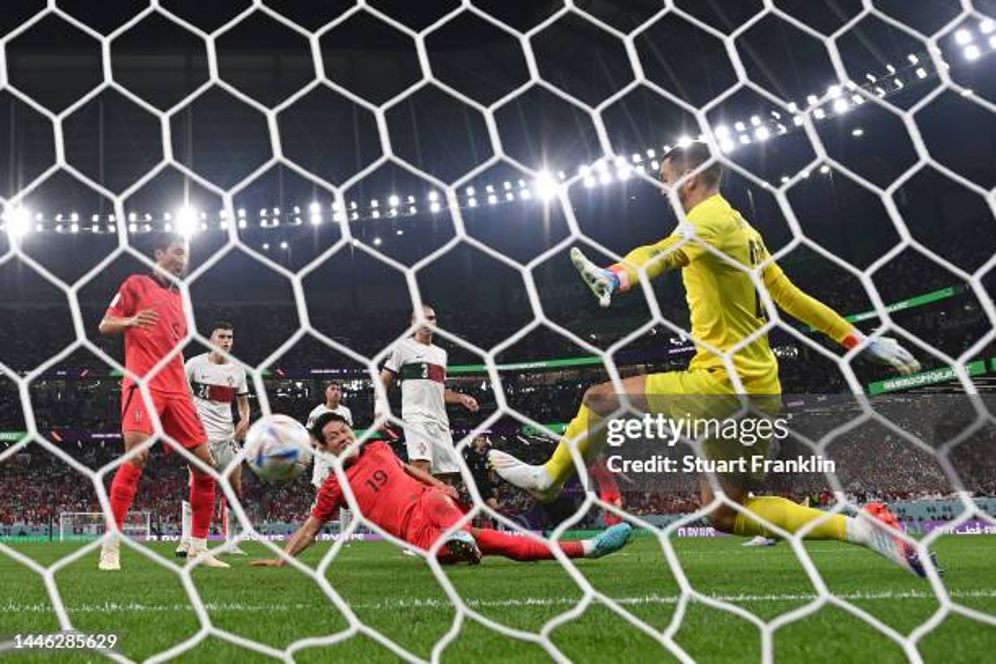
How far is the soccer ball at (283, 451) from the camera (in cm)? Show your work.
Opposite edges: (244, 447), (312, 447)
Actual size: about 21.8 cm
Size in the image = 312 - 244 = 68 px
Focal length: about 840 px
Distance from the camera = focal length * actual size / size in the image = 840 * 21.8 / 68 = 269.3 cm
